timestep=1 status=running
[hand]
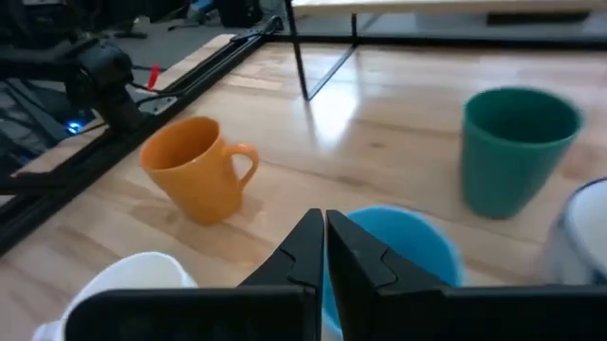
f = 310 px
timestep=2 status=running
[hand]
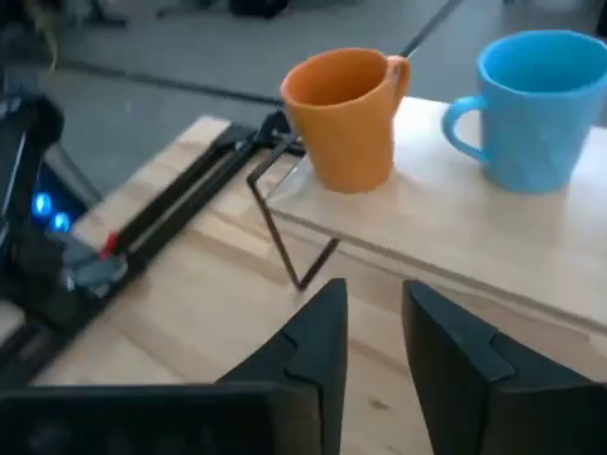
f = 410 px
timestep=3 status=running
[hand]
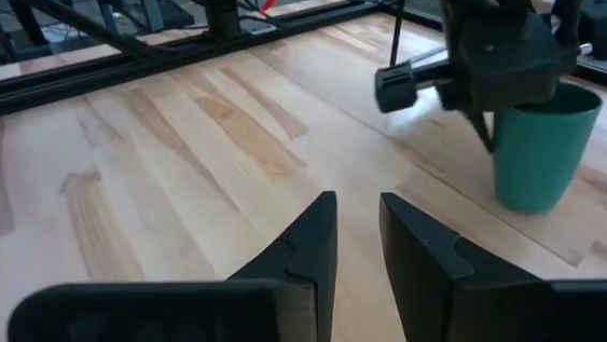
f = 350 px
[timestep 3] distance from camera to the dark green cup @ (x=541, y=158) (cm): 28
